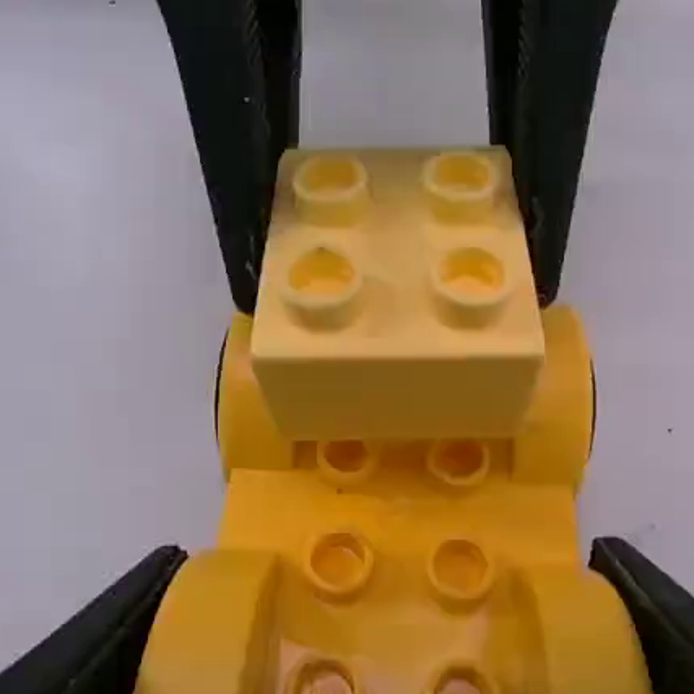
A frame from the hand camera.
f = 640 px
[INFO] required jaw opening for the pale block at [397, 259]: 0.032 meters
